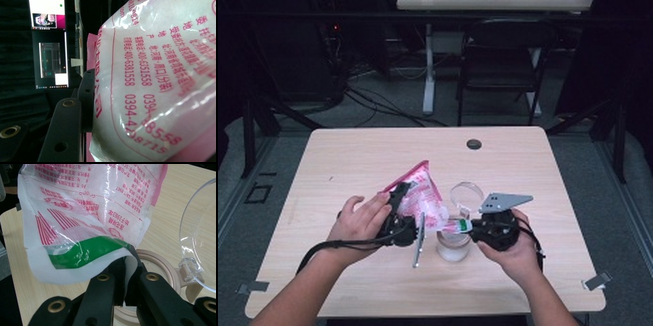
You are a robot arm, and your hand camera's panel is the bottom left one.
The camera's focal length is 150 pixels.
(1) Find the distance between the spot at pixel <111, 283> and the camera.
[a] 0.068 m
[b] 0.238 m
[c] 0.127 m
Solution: [a] 0.068 m
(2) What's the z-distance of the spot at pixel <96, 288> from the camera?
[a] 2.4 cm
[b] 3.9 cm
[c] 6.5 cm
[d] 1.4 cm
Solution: [c] 6.5 cm
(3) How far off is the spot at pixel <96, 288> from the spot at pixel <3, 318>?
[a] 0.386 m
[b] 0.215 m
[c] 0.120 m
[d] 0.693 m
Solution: [a] 0.386 m
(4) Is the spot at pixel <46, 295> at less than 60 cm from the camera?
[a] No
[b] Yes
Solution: [b] Yes
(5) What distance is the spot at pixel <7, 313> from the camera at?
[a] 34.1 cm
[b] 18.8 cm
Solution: [a] 34.1 cm
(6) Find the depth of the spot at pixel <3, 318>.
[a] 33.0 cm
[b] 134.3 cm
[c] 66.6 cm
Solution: [a] 33.0 cm
